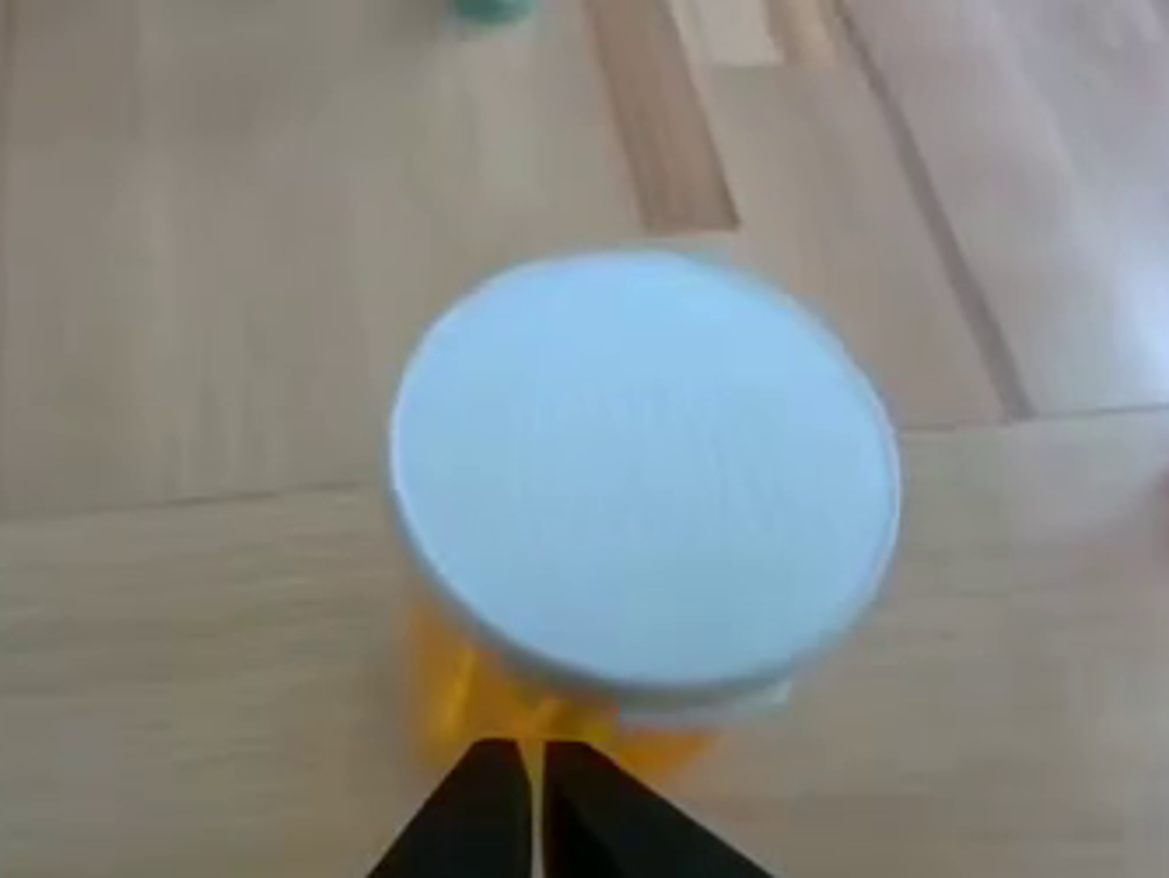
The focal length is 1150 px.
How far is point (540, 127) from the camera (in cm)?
26.8
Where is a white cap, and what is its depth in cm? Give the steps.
Location: (642, 439)
Endpoints: (468, 298), (820, 650)
Span in pixels = √((820 - 468)² + (650 - 298)²) = 498 px
Actual span ≈ 4.2 cm
Distance = focal length × actual span / span in pixels = 1150 × 4.2 / 498 = 9.7 cm
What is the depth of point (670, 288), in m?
0.103
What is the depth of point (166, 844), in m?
0.147
